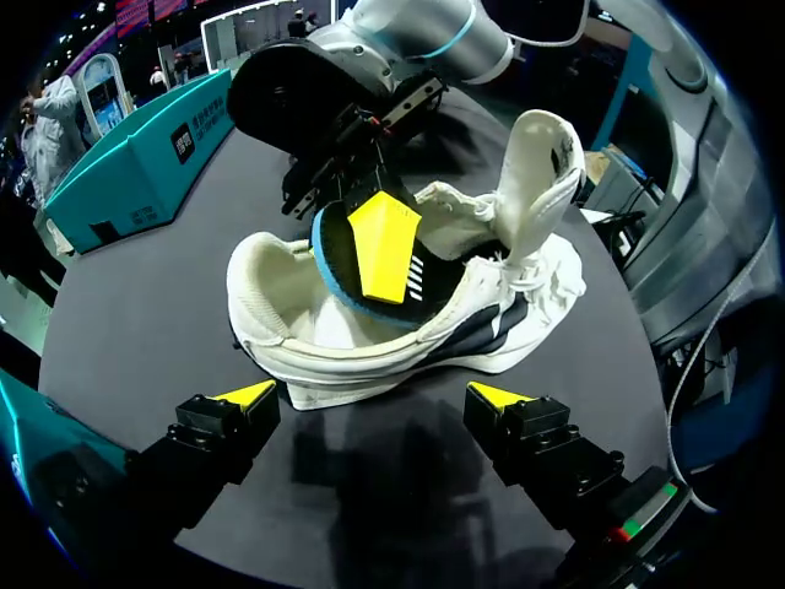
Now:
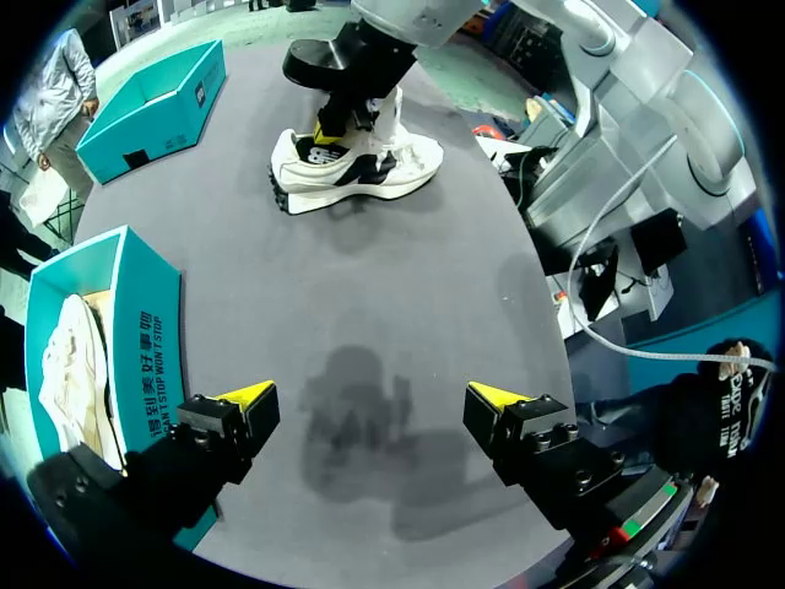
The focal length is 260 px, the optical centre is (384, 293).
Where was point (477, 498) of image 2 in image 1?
out of view
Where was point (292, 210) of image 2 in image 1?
[301, 406]
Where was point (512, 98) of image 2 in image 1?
hidden
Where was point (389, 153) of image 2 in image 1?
[522, 290]
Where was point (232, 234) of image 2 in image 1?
hidden
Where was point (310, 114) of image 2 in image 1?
hidden
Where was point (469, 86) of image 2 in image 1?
hidden
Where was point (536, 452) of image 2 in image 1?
on the gripper
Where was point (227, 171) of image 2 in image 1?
[199, 282]
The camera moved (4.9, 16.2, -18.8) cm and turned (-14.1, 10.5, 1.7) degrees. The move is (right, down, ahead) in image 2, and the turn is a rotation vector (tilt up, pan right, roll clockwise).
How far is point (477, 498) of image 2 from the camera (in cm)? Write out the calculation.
Match in image 1: out of view, so can't triangulate
Depth by eye ≈ 28.7 cm
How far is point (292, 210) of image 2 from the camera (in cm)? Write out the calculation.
Match in image 1: (301, 406)
Lens distortion: too large to triangulate
Depth by eye ≈ 35.2 cm
